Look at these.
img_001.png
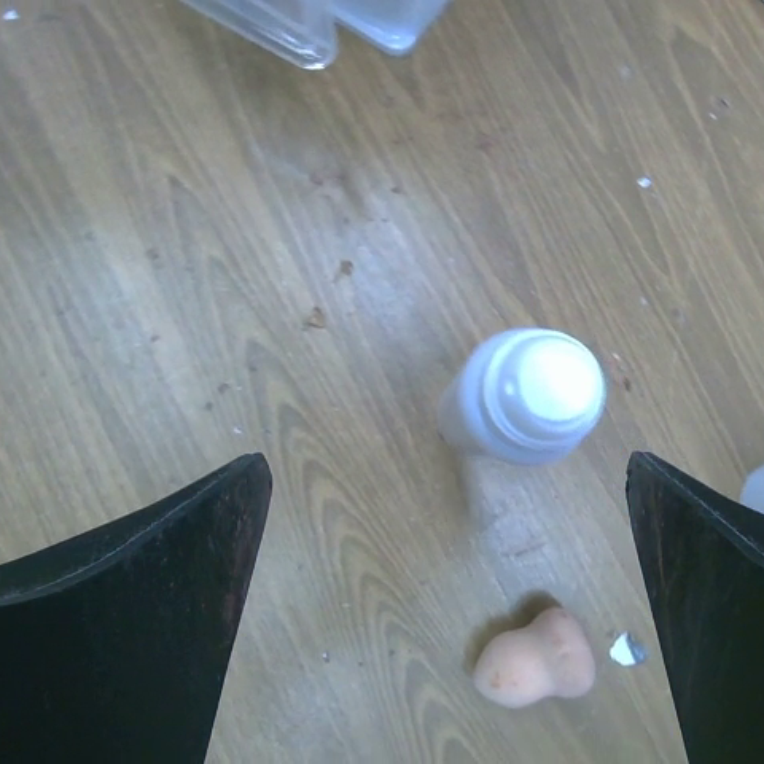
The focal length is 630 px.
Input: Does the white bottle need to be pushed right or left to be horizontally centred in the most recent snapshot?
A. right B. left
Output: B
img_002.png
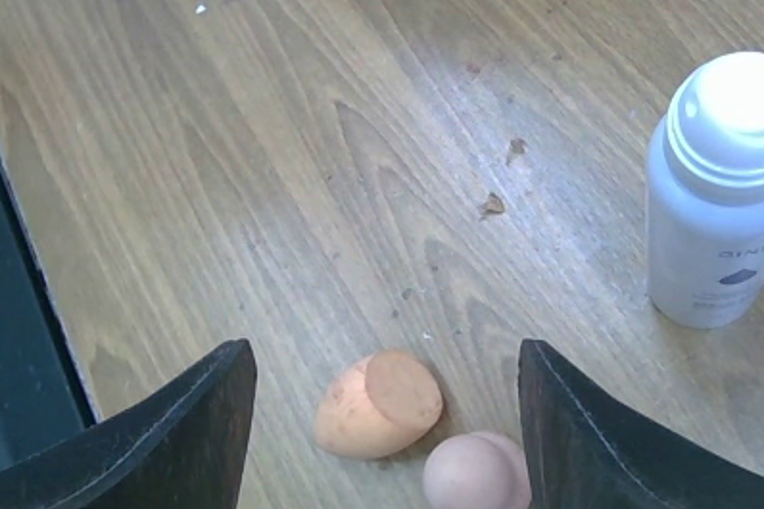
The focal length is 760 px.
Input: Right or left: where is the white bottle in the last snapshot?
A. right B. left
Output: A
